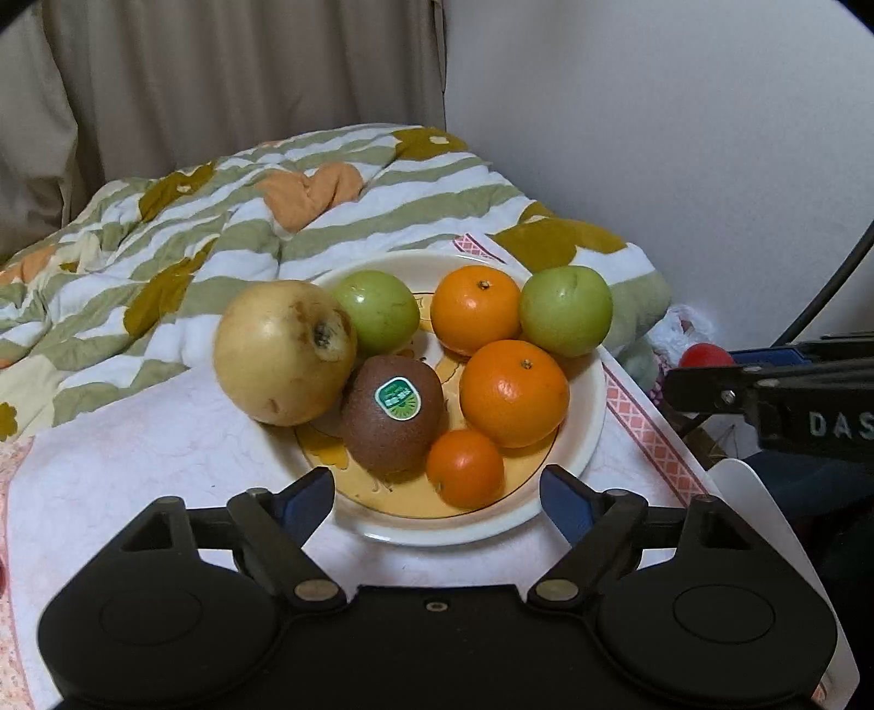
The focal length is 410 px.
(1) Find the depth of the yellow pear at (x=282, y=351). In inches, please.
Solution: Roughly 6.4 in.
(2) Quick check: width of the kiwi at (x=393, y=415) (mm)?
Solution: About 48 mm across.
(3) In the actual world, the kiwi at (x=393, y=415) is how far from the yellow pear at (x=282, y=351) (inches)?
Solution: Approximately 2.3 in.
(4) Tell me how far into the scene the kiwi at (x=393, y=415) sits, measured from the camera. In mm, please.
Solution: Depth: 185 mm.
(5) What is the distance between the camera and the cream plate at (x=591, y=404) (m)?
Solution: Its depth is about 0.207 m.
